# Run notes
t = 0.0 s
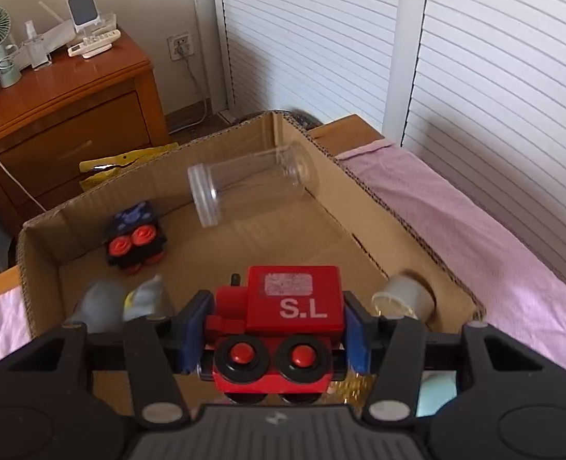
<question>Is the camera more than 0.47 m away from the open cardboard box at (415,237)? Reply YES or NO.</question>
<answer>NO</answer>
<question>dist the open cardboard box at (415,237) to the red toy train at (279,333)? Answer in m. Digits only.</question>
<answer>0.144</answer>
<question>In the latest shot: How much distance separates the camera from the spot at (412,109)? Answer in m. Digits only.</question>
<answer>0.594</answer>
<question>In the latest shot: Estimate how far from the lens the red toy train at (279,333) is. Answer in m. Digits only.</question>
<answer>0.121</answer>
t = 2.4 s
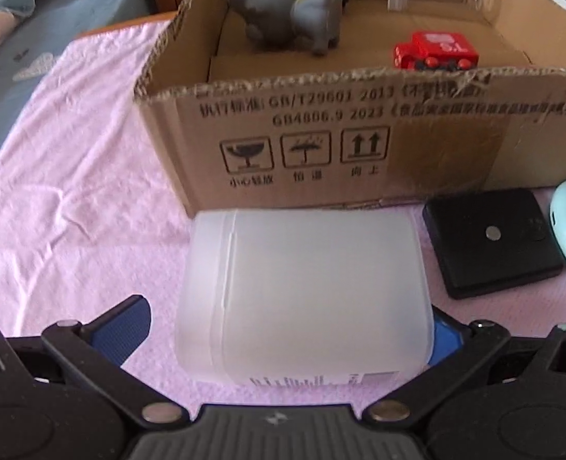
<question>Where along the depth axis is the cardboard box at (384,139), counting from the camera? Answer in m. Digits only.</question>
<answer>0.148</answer>
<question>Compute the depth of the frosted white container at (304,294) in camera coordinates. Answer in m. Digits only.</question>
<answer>0.120</answer>
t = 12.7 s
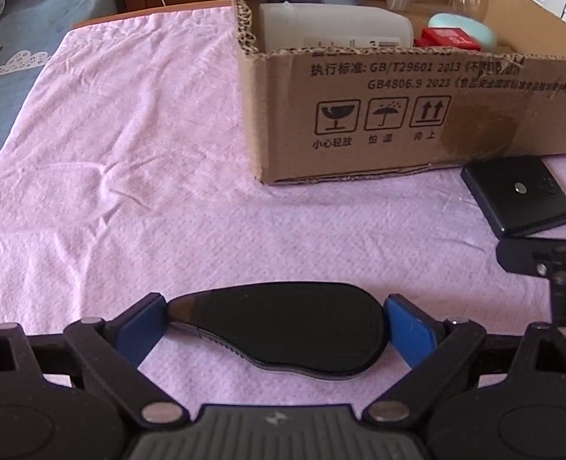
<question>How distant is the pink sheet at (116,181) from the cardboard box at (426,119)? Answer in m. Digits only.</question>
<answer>0.165</answer>
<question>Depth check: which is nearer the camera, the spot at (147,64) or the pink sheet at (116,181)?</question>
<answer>pink sheet at (116,181)</answer>
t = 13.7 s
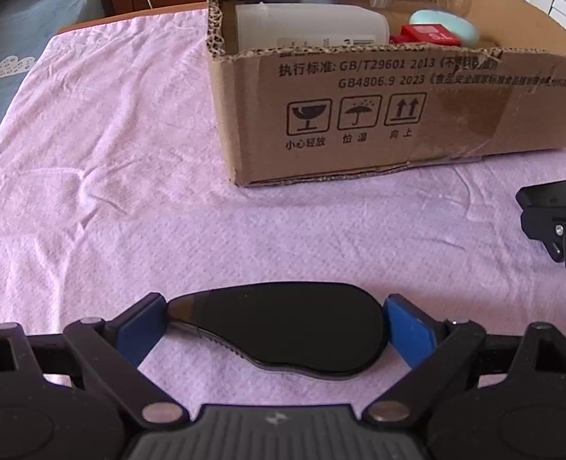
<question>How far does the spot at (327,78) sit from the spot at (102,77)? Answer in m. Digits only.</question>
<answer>0.205</answer>
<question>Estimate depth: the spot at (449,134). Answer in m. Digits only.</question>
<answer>0.188</answer>
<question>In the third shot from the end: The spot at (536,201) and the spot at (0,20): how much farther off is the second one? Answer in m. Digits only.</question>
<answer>0.380</answer>
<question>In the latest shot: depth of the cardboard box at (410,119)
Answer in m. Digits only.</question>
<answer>0.176</answer>
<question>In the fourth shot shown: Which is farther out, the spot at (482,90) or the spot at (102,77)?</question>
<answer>spot at (102,77)</answer>
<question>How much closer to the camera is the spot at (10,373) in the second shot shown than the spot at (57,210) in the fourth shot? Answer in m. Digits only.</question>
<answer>0.122</answer>
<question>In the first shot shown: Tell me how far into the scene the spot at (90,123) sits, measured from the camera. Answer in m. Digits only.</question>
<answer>0.731</answer>
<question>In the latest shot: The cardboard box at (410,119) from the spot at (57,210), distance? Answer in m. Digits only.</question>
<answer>0.190</answer>
